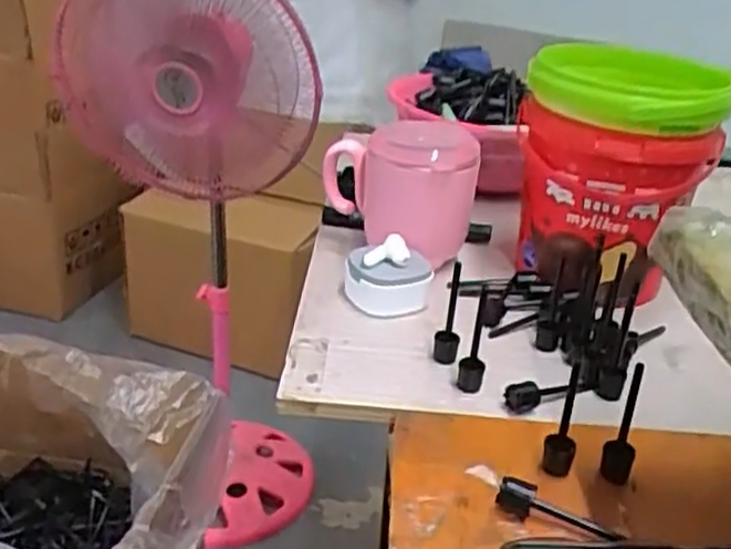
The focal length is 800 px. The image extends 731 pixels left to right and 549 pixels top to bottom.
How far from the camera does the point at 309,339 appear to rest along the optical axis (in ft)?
1.563

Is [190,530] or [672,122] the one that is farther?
[190,530]

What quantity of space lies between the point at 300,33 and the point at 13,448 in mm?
608

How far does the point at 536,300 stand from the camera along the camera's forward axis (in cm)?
52.2

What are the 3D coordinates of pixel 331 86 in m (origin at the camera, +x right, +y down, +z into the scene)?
(-0.063, -0.348, 1.484)

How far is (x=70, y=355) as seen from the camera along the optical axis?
35.14 inches

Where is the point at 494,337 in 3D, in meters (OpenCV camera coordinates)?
(0.082, 0.040, 0.501)

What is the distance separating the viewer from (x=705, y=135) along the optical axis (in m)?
0.487

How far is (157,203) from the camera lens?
1581mm

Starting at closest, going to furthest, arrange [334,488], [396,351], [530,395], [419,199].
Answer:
1. [530,395]
2. [396,351]
3. [419,199]
4. [334,488]

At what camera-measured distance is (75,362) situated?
89.0cm

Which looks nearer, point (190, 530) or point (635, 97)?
point (635, 97)

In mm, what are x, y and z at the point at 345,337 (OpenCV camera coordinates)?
(-12, 38, 486)

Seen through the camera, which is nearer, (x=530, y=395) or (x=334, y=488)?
(x=530, y=395)

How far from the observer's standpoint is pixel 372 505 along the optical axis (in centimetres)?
133.4

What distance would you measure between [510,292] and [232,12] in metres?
0.609

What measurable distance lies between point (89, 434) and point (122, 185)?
0.781 m

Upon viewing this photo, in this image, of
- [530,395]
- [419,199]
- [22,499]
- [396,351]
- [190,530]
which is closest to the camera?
[530,395]

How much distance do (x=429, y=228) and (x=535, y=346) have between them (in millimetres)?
185

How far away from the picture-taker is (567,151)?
1.616 ft

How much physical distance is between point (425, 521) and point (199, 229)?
124.7cm

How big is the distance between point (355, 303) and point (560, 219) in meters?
0.146

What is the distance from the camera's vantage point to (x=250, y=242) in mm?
1589
